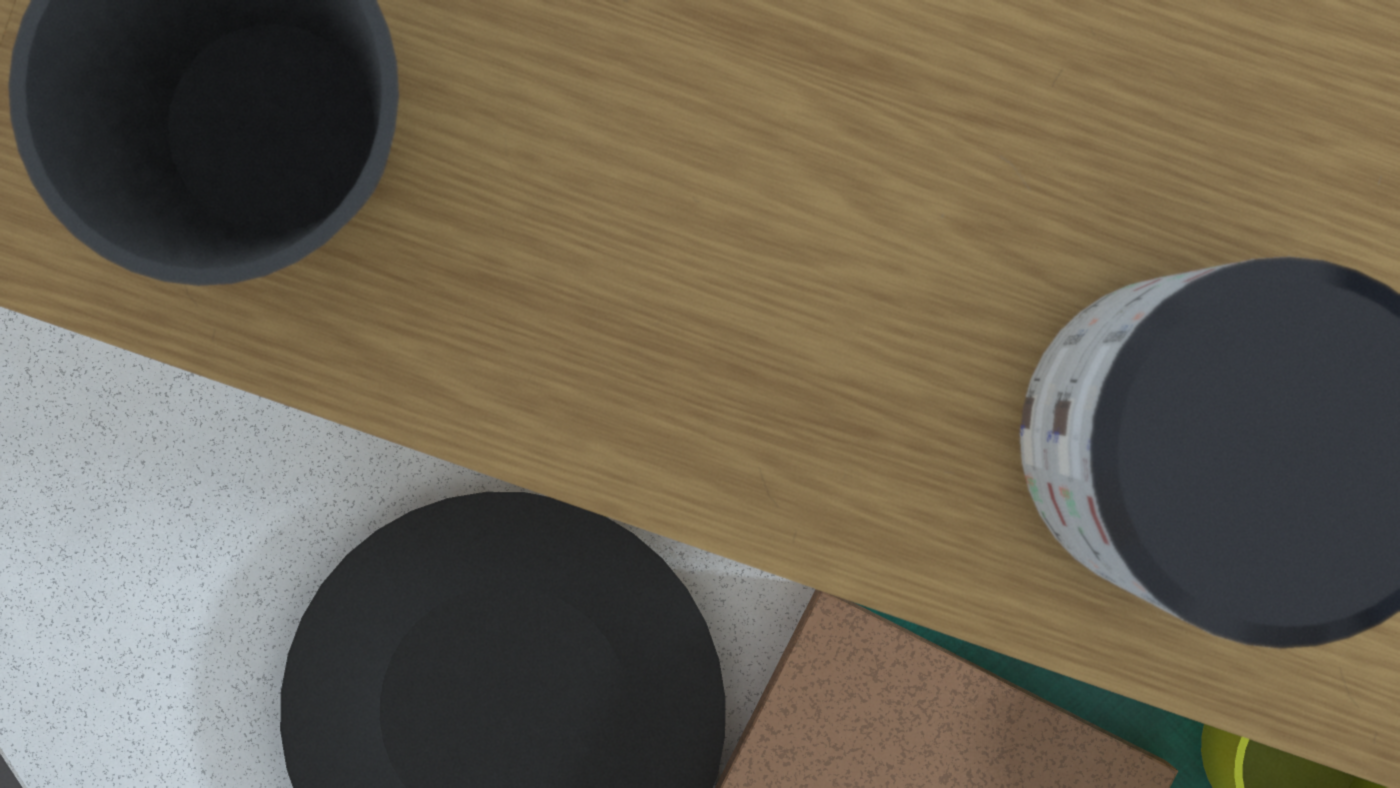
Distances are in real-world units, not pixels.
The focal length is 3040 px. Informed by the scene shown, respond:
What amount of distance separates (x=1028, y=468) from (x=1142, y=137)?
0.07m

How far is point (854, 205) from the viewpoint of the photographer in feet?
2.07

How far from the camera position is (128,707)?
122.4cm

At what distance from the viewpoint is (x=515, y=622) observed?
121.9 cm

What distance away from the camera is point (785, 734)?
119.2 centimetres

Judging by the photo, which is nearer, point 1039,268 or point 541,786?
point 1039,268

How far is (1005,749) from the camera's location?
1.19 m

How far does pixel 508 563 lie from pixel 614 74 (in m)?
0.60

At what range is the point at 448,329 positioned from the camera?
63.1cm

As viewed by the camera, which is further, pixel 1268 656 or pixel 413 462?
pixel 413 462

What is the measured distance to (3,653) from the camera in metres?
1.22

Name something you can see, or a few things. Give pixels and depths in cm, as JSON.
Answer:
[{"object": "cup", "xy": [204, 127], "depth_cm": 62.7}]

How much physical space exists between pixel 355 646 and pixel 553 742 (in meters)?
0.09

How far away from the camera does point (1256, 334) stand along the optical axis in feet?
1.67

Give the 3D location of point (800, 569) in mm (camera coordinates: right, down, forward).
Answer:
(21, 36, 631)

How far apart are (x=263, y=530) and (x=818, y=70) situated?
2.091ft

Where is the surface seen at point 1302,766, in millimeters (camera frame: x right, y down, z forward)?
(241, 149, 1219)
